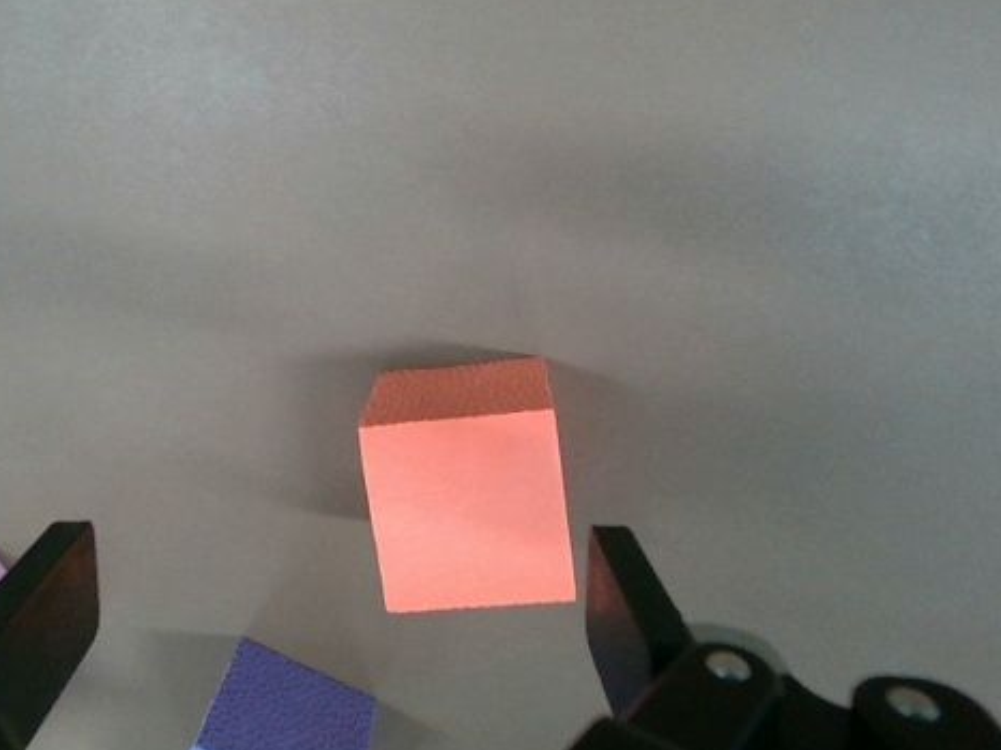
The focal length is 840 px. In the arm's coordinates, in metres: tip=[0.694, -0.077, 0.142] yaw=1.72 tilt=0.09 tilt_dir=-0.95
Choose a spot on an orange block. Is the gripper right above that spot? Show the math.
Orange block: pixel (456, 441)
Spot straight below the gripper: (382, 425)
Offset right in the picture ≈ 0.023 m
Offset up in the picture ≈ -0.004 m
Picture right, in the arm's axes = (cos(yaw), sin(yaw)) = (cos(1.72), sin(1.72)) = (-0.149, 0.989)
Picture up, in the arm's axes = (-sin(yaw), cos(yaw)) = (-0.989, -0.149)
Move = offset right * picture right + offset up * picture up = 0.023 * (-0.149, 0.989) + (-0.004) * (-0.989, -0.149) = (0.001, 0.023) m
Target = tip + move = (0.694, -0.077) + (0.001, 0.023) = (0.695, -0.054) m
Distance to move = sqrt(0.001^2 + 0.023^2) = 0.023 m
Lined up (within 0.02 m)? 0.023 >= 0.02, so no
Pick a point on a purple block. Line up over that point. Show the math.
Purple block: pixel (280, 712)
Spot straight below the gripper: (382, 425)
Offset right in the picture ≈ -0.044 m
Offset up in the picture ≈ -0.123 m
Picture right, in the arm's axes = (cos(yaw), sin(yaw)) = (cos(1.72), sin(1.72)) = (-0.149, 0.989)
Picture up, in the arm's axes = (-sin(yaw), cos(yaw)) = (-0.989, -0.149)
Move = offset right * picture right + offset up * picture up = -0.044 * (-0.149, 0.989) + (-0.123) * (-0.989, -0.149) = (0.128, -0.025) m
Target = tip + move = (0.694, -0.077) + (0.128, -0.025) = (0.822, -0.102) m
Distance to move = sqrt(0.128^2 + (-0.025)^2) = 0.130 m
Already lined up (within 0.02 m)? 0.130 >= 0.02, so no
